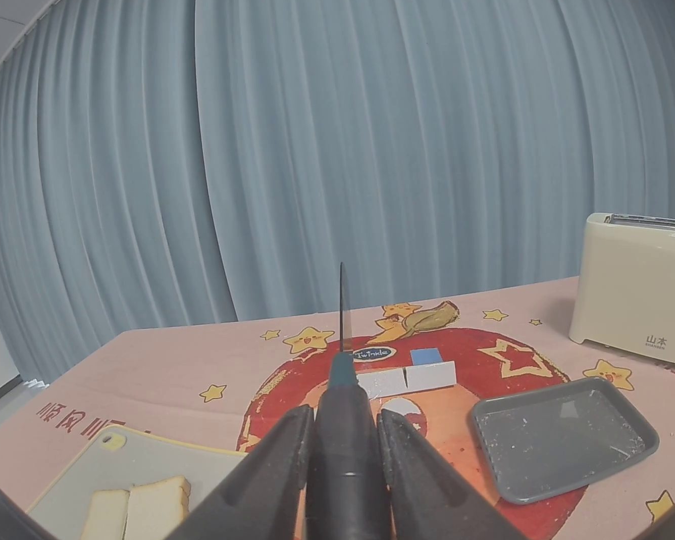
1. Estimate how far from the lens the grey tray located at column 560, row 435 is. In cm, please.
15.6cm
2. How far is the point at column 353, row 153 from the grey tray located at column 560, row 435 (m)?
0.937m
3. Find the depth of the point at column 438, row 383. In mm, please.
257mm
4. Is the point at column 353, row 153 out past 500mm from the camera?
yes
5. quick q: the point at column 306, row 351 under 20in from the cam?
yes
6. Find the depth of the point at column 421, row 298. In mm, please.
1004mm
